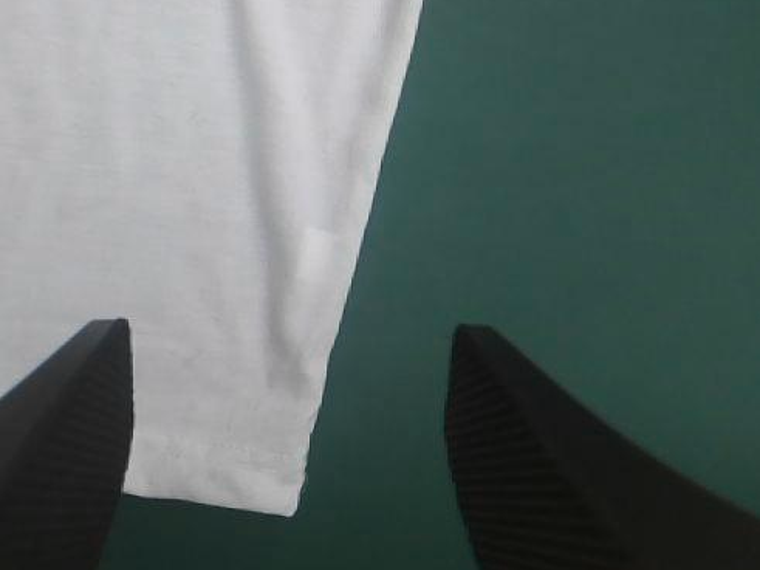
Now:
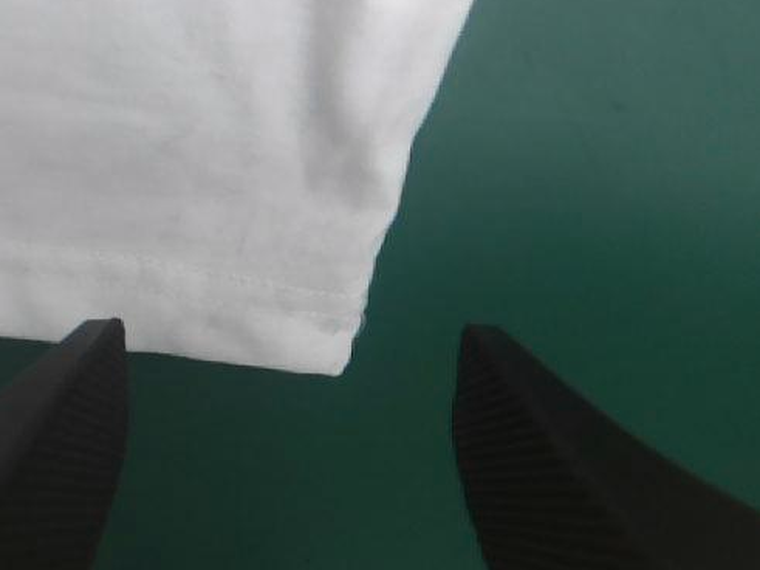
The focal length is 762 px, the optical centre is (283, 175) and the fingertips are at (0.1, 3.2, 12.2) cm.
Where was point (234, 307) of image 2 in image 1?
[225, 465]
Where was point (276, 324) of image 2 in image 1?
[251, 477]
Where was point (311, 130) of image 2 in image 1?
[270, 351]
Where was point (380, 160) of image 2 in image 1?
[309, 367]
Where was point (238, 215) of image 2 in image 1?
[228, 405]
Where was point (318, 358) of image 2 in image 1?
[277, 502]
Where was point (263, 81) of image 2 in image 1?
[241, 322]
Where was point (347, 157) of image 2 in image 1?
[290, 366]
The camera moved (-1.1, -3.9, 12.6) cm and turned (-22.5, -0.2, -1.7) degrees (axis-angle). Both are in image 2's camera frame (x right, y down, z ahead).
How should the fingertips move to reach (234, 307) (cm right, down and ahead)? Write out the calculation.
Match in image 1: (225, 465)
Lens distortion: small
Corrected for the turn = (225, 465) rotated by (22.5, 0.2, 1.7) degrees = (228, 151)
Shift in y = 151 - 307 = -156 px
Pixels from centre = 151 - 175 = -24 px
Depth = (focal length * move down - pixels from centre * move ahead) / shift = (762 * (-3.9) - (-24) * 12.6) / (-156) = (-2971.8 - (-302.4)) / (-156) = -2669.4 / (-156) = 17.1 cm
Right of the camera = (x - centre x) * depth / focal length = (234 - 283) * 17.1 / 762 = -1.1 cm
Down from the camera = (y - centre y) * depth / focal length = (307 - 175) * 17.1 / 762 = 3.0 cm
From the fingertips = (right, down, depth) - fingertips = (-1.1, 3.0, 17.1) - (0.1, 3.2, 12.2) = (-1.2, -0.2, 4.9) cm
Between the fingers? no
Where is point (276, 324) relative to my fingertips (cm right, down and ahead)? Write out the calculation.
Match in image 1: (251, 477)
Lens distortion: small
Corrected for the turn = (251, 477) rotated by (22.5, 0.2, 1.7) degrees = (252, 162)
Shift in y = 162 - 324 = -162 px
Pixels from centre = 162 - 175 = -13 px
Depth = (focal length * move down - pixels from centre * move ahead) / shift = (762 * (-3.9) - (-13) * 12.6) / (-162) = (-2971.8 - (-163.8)) / (-162) = -2808 / (-162) = 17.3 cm
Right of the camera = (x - centre x) * depth / focal length = (276 - 283) * 17.3 / 762 = -0.2 cm
Down from the camera = (y - centre y) * depth / focal length = (324 - 175) * 17.3 / 762 = 3.4 cm
From the fingertips = (right, down, depth) - fingertips = (-0.2, 3.4, 17.3) - (0.1, 3.2, 12.2) = (-0.3, 0.2, 5.1) cm
Between the fingers? no
